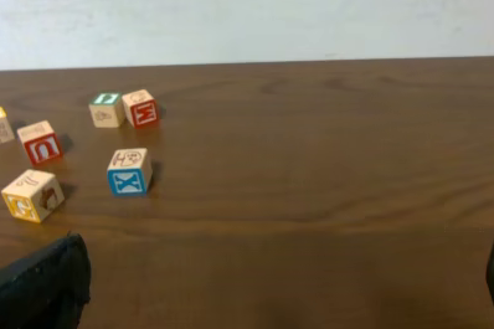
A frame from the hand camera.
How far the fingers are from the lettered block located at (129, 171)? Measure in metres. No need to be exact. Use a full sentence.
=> The lettered block located at (129, 171) lies roughly 0.29 metres from the fingertips.
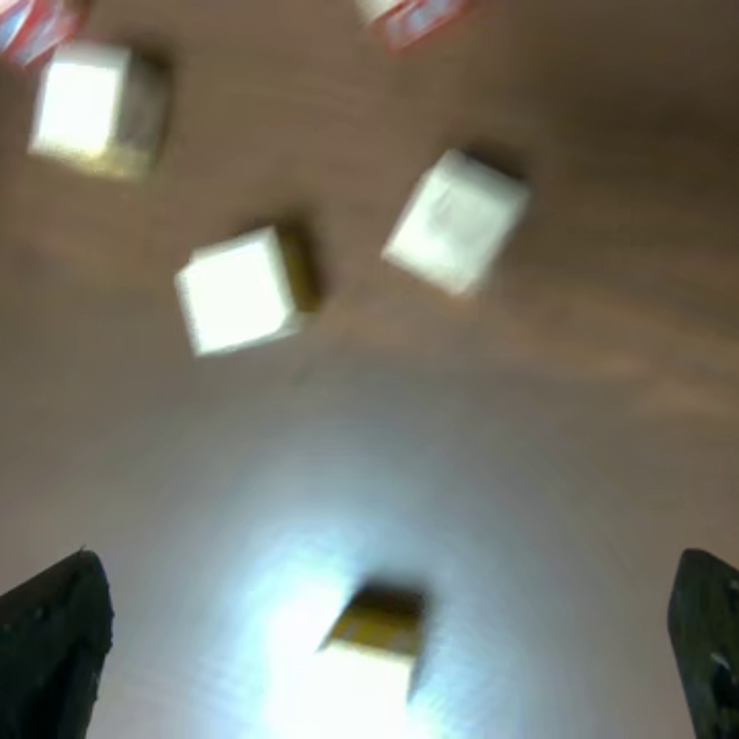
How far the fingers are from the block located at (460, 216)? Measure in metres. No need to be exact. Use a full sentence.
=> The block located at (460, 216) lies roughly 0.14 metres from the fingertips.
